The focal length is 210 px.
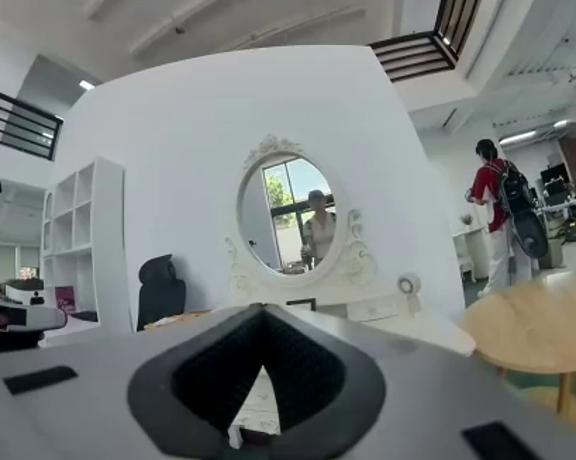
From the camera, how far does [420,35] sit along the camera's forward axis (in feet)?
7.394

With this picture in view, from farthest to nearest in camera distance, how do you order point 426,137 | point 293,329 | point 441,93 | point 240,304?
point 426,137, point 441,93, point 240,304, point 293,329

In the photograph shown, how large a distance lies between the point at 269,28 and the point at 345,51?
4.411 meters

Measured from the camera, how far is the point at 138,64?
3.698 meters

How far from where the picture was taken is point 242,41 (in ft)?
12.279

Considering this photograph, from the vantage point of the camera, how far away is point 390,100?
0.875 meters

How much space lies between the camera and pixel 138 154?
53.21 inches

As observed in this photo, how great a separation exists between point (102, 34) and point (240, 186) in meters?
6.026

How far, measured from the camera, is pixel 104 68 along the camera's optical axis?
3.373 meters

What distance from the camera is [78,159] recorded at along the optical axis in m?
1.674

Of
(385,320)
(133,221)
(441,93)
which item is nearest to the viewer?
(385,320)

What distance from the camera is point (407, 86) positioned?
2.305m

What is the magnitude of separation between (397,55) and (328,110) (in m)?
2.956

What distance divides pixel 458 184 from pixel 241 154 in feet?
10.678

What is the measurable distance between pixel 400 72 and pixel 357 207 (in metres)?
2.980

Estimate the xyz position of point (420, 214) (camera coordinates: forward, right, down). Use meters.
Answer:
(0.822, 0.549, -0.054)

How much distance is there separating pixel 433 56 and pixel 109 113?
4276mm

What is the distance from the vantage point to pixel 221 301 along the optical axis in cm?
106.1

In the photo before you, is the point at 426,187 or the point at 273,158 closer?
the point at 426,187

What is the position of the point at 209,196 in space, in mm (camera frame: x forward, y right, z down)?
(1109, -433, -182)

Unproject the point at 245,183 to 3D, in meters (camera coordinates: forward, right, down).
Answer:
(1.041, -0.212, -0.234)

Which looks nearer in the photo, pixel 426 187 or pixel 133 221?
pixel 426 187

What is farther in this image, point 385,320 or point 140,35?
point 140,35
